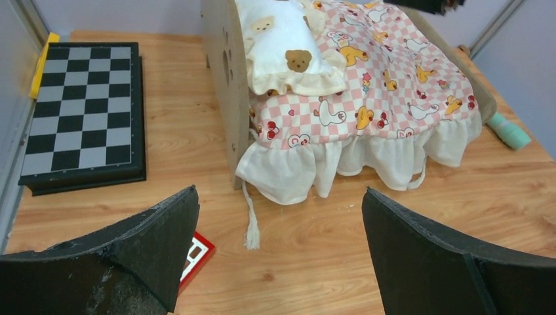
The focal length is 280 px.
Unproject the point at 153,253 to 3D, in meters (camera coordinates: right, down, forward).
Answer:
(-0.044, 0.032, 0.096)

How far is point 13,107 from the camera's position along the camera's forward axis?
1.618ft

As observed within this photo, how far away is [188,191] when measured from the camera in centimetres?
13.4

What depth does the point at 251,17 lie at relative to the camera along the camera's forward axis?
0.429 meters

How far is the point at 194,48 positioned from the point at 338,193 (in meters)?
0.476

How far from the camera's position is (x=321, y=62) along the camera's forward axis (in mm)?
414

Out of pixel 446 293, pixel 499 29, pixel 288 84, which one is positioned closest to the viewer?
pixel 446 293

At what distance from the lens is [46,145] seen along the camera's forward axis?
0.429 m

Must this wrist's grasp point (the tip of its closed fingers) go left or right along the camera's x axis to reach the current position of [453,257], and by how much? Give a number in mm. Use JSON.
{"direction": "right", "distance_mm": 45}

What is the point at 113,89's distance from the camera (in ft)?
1.675

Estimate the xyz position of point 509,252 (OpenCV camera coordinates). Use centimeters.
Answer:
(5.8, 2.4, 7.2)

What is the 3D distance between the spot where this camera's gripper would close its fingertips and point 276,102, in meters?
0.264

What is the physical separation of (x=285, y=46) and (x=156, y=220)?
34.8 centimetres

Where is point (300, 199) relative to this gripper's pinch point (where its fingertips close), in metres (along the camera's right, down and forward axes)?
(0.028, 0.042, 0.282)

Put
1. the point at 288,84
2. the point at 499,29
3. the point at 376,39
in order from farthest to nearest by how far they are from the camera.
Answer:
the point at 499,29 → the point at 376,39 → the point at 288,84

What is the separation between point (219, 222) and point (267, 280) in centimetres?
11.6

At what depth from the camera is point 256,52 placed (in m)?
0.384

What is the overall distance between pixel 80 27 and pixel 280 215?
61.0cm

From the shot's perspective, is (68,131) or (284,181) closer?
(284,181)

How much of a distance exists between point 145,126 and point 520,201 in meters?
0.782

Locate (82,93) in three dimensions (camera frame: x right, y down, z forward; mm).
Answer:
(-354, -118, 494)

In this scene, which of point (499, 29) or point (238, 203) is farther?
point (499, 29)

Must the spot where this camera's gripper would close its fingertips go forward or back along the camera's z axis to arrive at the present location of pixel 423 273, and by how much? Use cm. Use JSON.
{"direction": "back", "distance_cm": 6.4}

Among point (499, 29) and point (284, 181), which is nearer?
point (284, 181)

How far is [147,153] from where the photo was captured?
49.6 centimetres

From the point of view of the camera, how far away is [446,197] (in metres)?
0.568

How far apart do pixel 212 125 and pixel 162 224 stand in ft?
1.550
